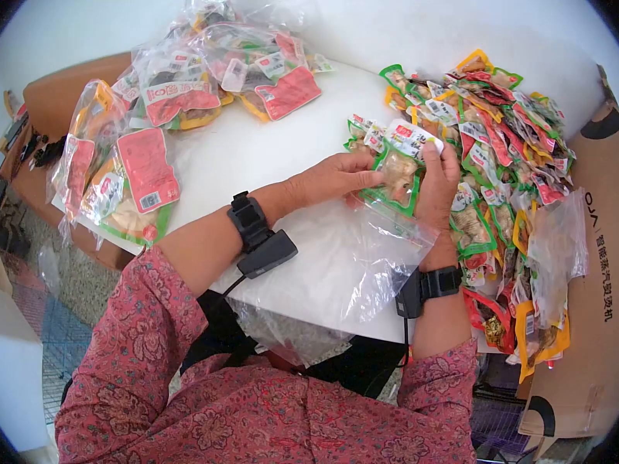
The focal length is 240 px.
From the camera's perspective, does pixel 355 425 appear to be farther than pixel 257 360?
No

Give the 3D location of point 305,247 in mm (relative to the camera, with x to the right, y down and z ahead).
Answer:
(-5, 20, 313)

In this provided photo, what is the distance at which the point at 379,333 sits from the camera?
28.7cm

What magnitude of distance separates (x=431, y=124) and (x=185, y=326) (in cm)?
49.7

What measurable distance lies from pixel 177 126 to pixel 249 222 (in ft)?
0.79

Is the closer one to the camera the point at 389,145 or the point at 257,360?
the point at 389,145

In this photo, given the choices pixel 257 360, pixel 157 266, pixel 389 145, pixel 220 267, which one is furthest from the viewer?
pixel 257 360

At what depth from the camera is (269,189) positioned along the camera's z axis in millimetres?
273

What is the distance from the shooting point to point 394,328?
11.36 inches

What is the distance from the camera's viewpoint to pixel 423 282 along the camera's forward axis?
280 mm

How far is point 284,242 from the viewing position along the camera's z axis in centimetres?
28.0

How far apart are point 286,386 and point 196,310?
17.2 cm

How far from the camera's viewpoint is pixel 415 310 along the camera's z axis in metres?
0.27

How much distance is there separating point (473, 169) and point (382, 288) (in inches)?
11.14

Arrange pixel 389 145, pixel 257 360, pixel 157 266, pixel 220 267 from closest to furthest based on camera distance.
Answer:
1. pixel 157 266
2. pixel 220 267
3. pixel 389 145
4. pixel 257 360

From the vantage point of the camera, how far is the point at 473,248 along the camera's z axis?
0.984 ft

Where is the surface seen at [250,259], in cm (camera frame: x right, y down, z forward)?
(-6.8, 3.2, 26.9)

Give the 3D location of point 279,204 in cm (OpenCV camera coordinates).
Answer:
(-3.4, -3.3, 27.5)

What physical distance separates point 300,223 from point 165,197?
19.7 centimetres

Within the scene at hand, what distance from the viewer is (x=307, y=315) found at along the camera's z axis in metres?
0.29

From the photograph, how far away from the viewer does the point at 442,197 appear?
0.864 ft

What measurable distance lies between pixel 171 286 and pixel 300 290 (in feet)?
0.51
